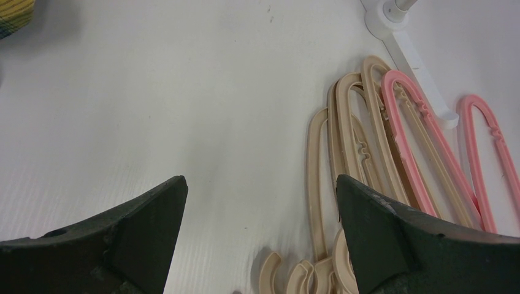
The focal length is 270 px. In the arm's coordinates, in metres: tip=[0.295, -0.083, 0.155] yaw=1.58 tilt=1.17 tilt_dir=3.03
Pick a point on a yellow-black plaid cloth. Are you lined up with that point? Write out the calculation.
Yellow-black plaid cloth: pixel (16, 18)
Going straight down, the gripper lands at: (224, 200)
Offset right in the picture ≈ -0.179 m
Offset up in the picture ≈ 0.135 m
Picture right, in the arm's axes = (cos(yaw), sin(yaw)) = (cos(1.58), sin(1.58)) = (-0.009, 1.000)
Picture up, in the arm's axes = (-sin(yaw), cos(yaw)) = (-1.000, -0.009)
Move = offset right × picture right + offset up × picture up = -0.179 × (-0.009, 1.000) + 0.135 × (-1.000, -0.009) = (-0.133, -0.180) m
New position = tip + move = (0.295, -0.083) + (-0.133, -0.180) = (0.162, -0.263) m
Distance to move = √((-0.133)² + (-0.180)²) = 0.224 m
Lined up (within 0.02 m)? 0.224 ≥ 0.02, so no
